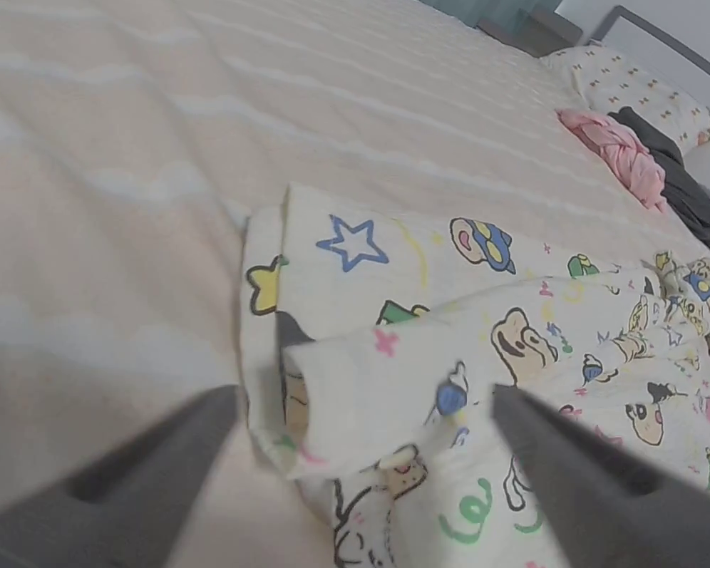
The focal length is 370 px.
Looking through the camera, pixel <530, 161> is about 38.0 centimeters away.
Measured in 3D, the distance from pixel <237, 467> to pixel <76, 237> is 9.0 centimeters.
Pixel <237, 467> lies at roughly 9.8 centimeters from the camera.
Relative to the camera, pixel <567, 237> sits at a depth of 29.9 centimeters.
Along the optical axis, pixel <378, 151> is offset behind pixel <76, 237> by 12.9 centimeters.
